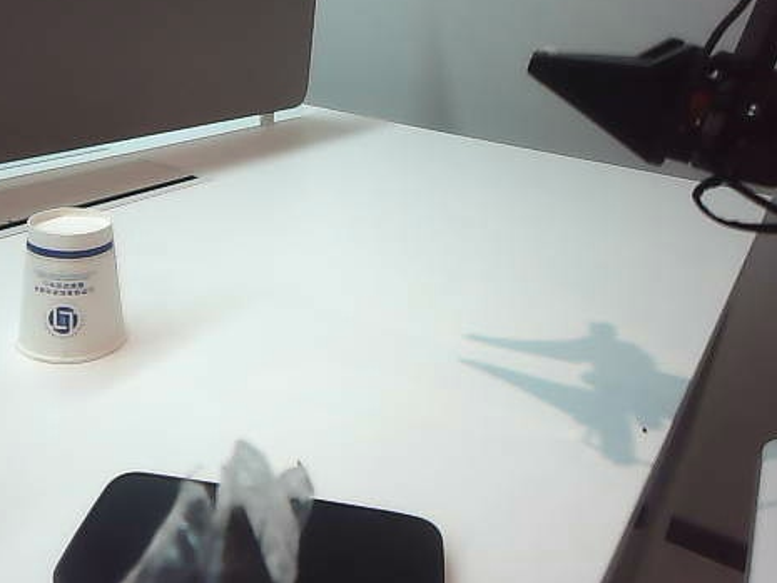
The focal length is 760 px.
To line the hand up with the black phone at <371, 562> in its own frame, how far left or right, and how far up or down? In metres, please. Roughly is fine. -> Right by 0.04 metres and down by 0.22 metres
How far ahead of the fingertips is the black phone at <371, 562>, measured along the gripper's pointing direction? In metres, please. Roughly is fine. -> Approx. 0.16 metres
